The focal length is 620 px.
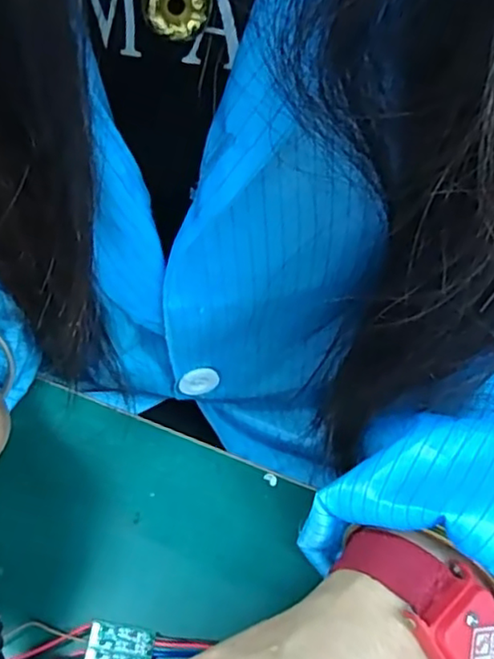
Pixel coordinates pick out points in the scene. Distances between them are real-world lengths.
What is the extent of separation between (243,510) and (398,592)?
0.270 feet

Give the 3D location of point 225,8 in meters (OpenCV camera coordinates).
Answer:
(-0.007, -0.094, 0.187)

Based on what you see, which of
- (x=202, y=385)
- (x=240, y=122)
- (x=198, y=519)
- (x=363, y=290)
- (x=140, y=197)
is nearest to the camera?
(x=240, y=122)

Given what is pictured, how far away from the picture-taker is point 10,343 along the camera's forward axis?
0.906 feet

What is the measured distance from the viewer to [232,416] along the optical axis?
340mm

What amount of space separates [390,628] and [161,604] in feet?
0.312

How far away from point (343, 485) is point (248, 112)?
0.432ft

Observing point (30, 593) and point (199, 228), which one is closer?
point (199, 228)

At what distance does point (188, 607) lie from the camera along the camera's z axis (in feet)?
0.827

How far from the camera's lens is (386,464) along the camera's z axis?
0.724ft

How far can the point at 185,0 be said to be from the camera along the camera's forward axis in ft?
0.600

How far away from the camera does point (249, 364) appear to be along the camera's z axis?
295 mm

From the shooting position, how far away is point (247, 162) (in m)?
0.172

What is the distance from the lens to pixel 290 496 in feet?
0.918

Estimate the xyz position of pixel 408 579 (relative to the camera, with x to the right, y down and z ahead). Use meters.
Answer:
(0.054, 0.085, 0.215)

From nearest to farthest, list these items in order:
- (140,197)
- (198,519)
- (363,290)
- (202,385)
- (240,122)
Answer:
(240,122)
(140,197)
(363,290)
(198,519)
(202,385)

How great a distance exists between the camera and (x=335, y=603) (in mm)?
211

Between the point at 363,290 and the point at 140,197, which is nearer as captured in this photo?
the point at 140,197

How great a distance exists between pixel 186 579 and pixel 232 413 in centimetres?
10.2

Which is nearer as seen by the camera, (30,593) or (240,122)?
(240,122)

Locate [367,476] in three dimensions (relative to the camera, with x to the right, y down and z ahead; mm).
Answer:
(42, 52, 221)

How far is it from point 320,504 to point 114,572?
0.315ft

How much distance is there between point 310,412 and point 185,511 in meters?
0.099
